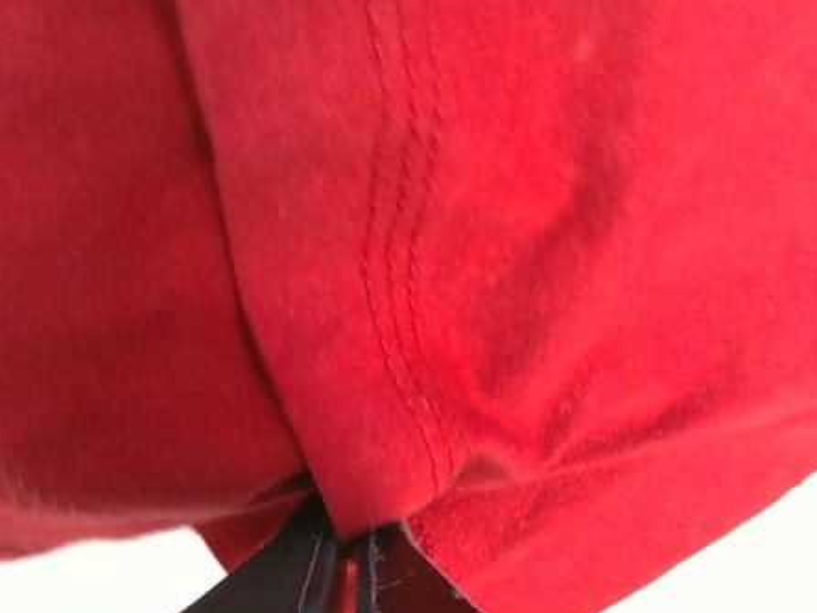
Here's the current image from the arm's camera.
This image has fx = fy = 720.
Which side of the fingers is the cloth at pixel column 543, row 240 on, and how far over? 3.2 centimetres right
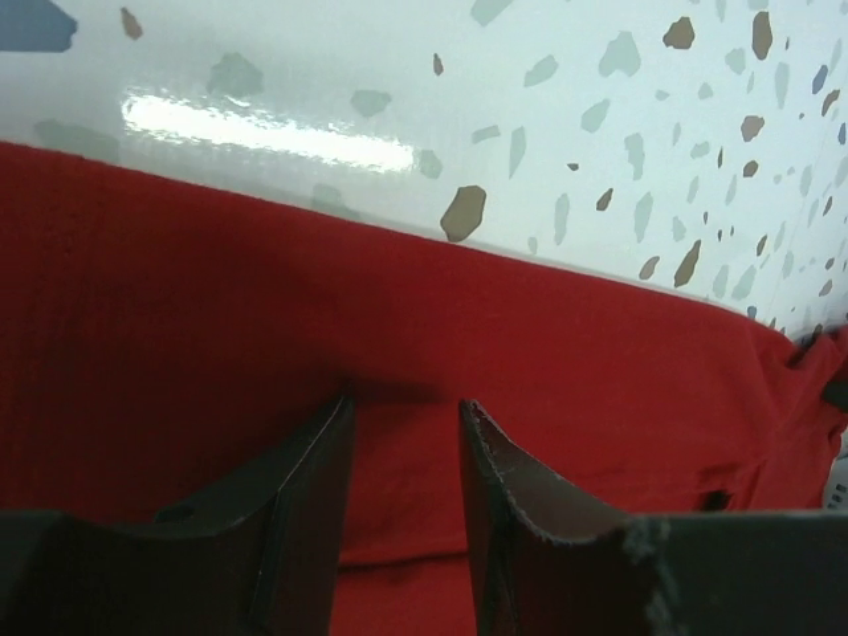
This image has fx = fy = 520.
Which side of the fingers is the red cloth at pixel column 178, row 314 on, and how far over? 5.4 centimetres left
